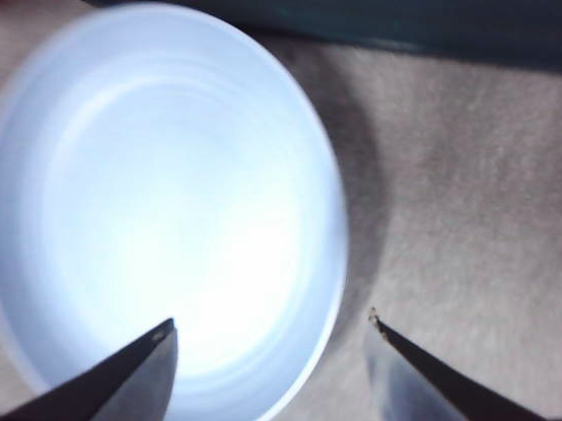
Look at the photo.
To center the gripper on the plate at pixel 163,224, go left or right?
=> left
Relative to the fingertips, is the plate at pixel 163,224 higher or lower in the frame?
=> higher
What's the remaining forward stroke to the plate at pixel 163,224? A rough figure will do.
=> 12 cm
